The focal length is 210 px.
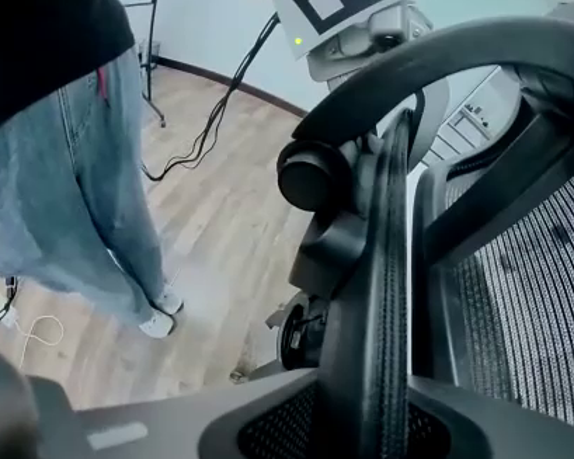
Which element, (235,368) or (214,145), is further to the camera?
(214,145)

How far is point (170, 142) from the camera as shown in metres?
1.490

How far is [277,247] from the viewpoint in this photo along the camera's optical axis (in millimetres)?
1244

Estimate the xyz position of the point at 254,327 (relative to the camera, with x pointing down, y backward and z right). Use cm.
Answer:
(45.7, -96.5, -17.1)

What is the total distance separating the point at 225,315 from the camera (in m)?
0.968

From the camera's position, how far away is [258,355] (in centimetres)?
89.3

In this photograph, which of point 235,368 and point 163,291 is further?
point 163,291

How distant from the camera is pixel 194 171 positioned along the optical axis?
1386 millimetres

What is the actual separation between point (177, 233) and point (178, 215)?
0.376 feet

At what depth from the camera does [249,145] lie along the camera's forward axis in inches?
65.75

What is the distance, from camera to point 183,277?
3.345 feet

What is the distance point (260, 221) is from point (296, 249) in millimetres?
274

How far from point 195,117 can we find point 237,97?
0.568 m

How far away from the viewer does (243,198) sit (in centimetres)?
137.1

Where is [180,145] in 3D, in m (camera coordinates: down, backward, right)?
(-0.592, -1.494, -0.758)

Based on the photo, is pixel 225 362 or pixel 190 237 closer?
pixel 225 362

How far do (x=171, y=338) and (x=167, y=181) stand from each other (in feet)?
2.912

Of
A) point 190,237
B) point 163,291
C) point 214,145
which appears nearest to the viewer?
point 163,291

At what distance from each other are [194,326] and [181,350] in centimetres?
11.7

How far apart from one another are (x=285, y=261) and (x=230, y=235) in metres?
0.334

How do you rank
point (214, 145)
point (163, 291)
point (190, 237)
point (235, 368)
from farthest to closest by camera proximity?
point (214, 145) → point (190, 237) → point (163, 291) → point (235, 368)

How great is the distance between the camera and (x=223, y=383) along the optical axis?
0.790 metres

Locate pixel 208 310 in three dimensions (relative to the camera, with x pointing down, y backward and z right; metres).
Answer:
(0.360, -0.959, -0.379)
